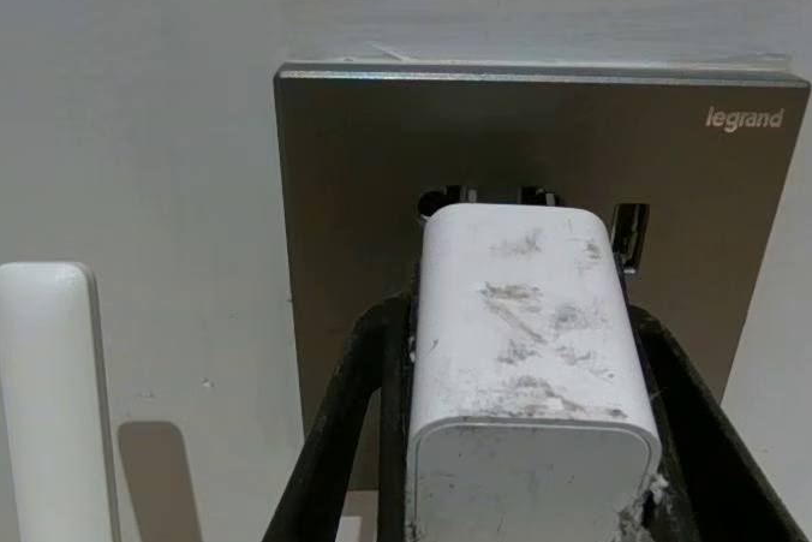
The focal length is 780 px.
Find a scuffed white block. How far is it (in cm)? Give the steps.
Position in the image: (532, 430)
Edges: (410, 431), (657, 439)
Span in the image = sqrt((657 - 410)**2 + (439 - 431)**2) = 247 px
Real span ~ 3.0 cm
Distance from the camera = focal length * real span / span in the image = 780 * 3.0 / 247 = 9.5 cm
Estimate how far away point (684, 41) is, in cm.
12.8
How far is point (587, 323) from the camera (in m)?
0.104
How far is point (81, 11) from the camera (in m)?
0.121
